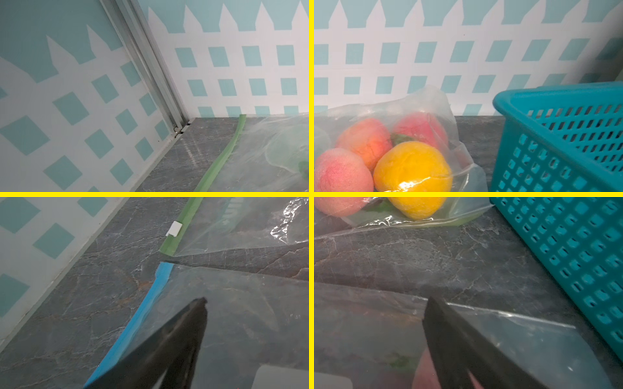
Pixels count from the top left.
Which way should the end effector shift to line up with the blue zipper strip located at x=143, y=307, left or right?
left
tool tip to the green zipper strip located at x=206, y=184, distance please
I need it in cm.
24.4
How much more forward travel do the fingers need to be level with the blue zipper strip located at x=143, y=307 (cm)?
6.2
